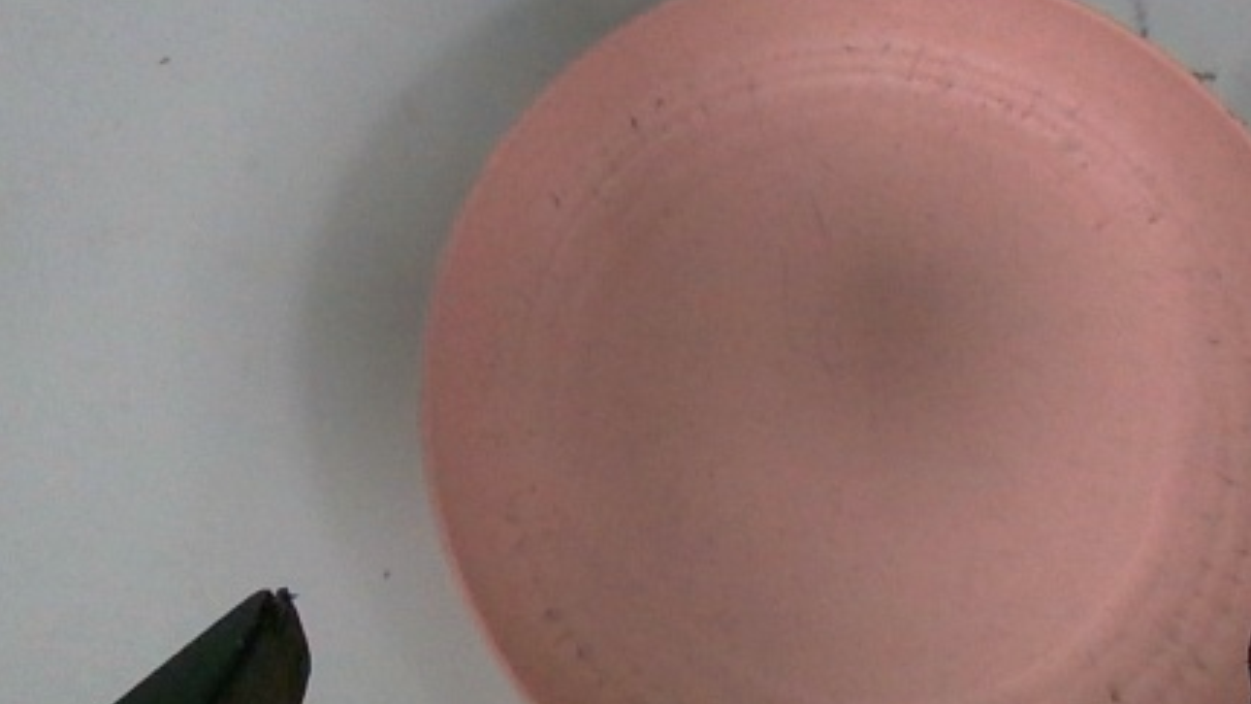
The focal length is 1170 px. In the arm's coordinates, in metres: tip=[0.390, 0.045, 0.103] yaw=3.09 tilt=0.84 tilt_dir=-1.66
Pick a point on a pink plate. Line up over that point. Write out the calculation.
Pink plate: at (897, 432)
Going straight down, the gripper lands at: (638, 683)
Gap right in the image ~ 0.066 m
Gap up in the image ~ 0.062 m
Image right, in the arm's axes = (cos(yaw), sin(yaw)) = (cos(3.09), sin(3.09)) = (-0.999, 0.052)
Image up, in the arm's axes = (-sin(yaw), cos(yaw)) = (-0.052, -0.999)
Move = gap right * image right + gap up * image up = 0.066 * (-0.999, 0.052) + 0.062 * (-0.052, -0.999) = (-0.069, -0.059) m
Goal = tip + move = (0.390, 0.045) + (-0.069, -0.059) = (0.321, -0.014) m
Distance to move = sqrt((-0.069)**2 + (-0.059)**2) = 0.091 m
Lined up to begin with (within 0.02 m)? 0.091 >= 0.02, so no
